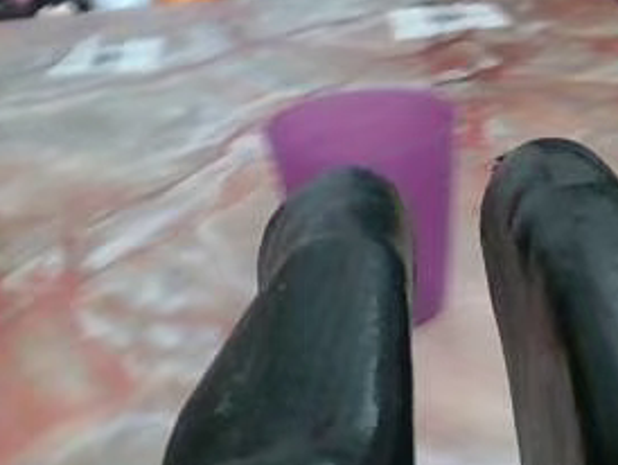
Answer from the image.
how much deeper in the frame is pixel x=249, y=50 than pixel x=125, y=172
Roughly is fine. 23 centimetres
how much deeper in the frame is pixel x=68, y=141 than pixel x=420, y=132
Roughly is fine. 30 centimetres
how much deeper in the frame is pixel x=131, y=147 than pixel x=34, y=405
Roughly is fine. 26 centimetres
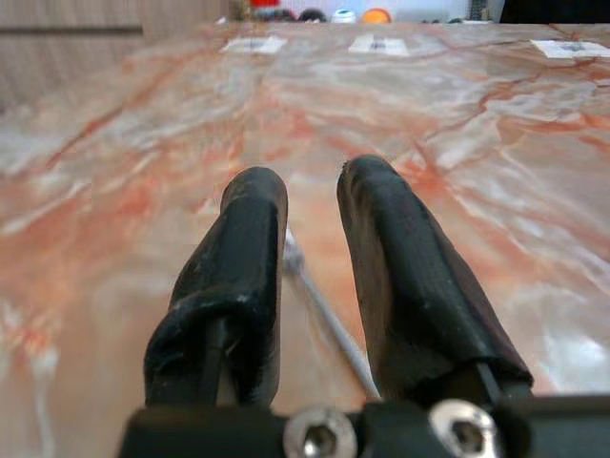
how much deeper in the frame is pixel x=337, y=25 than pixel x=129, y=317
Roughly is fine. 62 centimetres
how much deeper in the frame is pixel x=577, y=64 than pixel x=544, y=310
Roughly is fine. 34 centimetres
